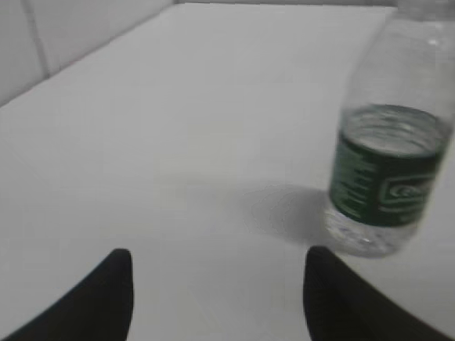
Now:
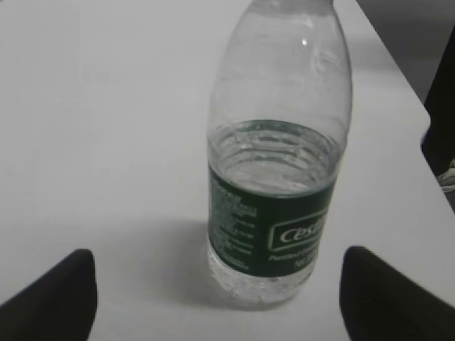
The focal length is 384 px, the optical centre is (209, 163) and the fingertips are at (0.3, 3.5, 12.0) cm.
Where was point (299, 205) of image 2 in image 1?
[412, 165]
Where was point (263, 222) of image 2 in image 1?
[379, 177]
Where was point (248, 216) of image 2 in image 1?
[367, 171]
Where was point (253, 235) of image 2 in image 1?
[368, 188]
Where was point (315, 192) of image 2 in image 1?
[427, 156]
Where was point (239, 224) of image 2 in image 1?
[358, 178]
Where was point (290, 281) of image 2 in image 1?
[393, 234]
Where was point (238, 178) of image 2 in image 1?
[364, 142]
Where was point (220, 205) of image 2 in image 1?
[345, 164]
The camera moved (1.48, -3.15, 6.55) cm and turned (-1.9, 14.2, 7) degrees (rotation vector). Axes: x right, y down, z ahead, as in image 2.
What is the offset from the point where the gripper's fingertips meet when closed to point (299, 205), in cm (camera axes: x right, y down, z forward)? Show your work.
In image 1: (412, 165)
Lens distortion: small
With the camera's turn undone = (412, 165) rotated by (1.9, -14.2, -7) degrees = (301, 136)
Disparity in y = 136 - 205 = -69 px
Pixels from centre = 136 - 163 = -27 px
Depth = (focal length * move down - pixels from centre * move ahead) / disparity = (384 * (-3.15) - (-27) * 6.55) / (-69) = (-1209.6 - (-176.85)) / (-69) = -1032.75 / (-69) = 15.0 cm
Right of the camera = (x - centre x) * depth / focal length = (299 - 209) * 15.0 / 384 = 3.5 cm
Down from the camera = (y - centre y) * depth / focal length = (205 - 163) * 15.0 / 384 = 1.6 cm
Offset = (right, down, depth) - fingertips = (3.5, 1.6, 15.0) - (0.3, 3.5, 12.0) = (3.2, -1.9, 3.0) cm
Would closing now pinch that exact spot? no
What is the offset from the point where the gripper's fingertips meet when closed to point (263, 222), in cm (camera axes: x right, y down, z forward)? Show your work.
In image 1: (379, 177)
Lens distortion: small
With the camera's turn undone = (379, 177) rotated by (1.9, -14.2, -7) degrees = (274, 150)
Disparity in y = 150 - 222 = -72 px
Pixels from centre = 150 - 163 = -13 px
Depth = (focal length * move down - pixels from centre * move ahead) / disparity = (384 * (-3.15) - (-13) * 6.55) / (-72) = (-1209.6 - (-85.15)) / (-72) = -1124.45 / (-72) = 15.6 cm
Right of the camera = (x - centre x) * depth / focal length = (263 - 209) * 15.6 / 384 = 2.2 cm
Down from the camera = (y - centre y) * depth / focal length = (222 - 163) * 15.6 / 384 = 2.4 cm
Offset = (right, down, depth) - fingertips = (2.2, 2.4, 15.6) - (0.3, 3.5, 12.0) = (1.9, -1.1, 3.6) cm
Would closing now pinch that exact spot? no
